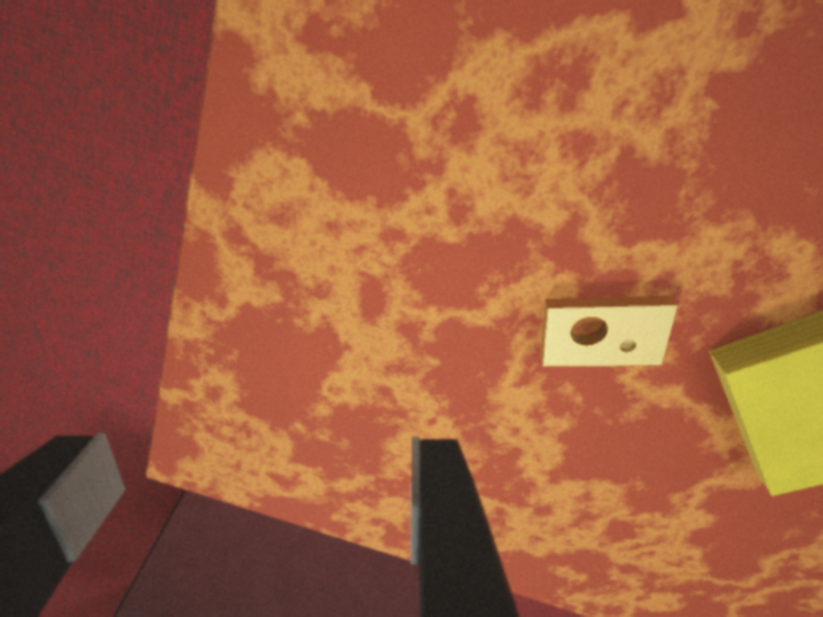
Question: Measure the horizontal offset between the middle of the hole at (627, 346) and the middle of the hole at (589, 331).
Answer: 0.026 metres

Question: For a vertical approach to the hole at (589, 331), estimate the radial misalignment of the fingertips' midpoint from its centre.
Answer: 0.144 metres

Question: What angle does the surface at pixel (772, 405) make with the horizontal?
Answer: 0 degrees

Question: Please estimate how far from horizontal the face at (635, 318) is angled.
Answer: 0 degrees

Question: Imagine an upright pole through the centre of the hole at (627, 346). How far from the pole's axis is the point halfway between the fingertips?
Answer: 0.169 metres

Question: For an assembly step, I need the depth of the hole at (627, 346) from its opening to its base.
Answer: 0.004 metres

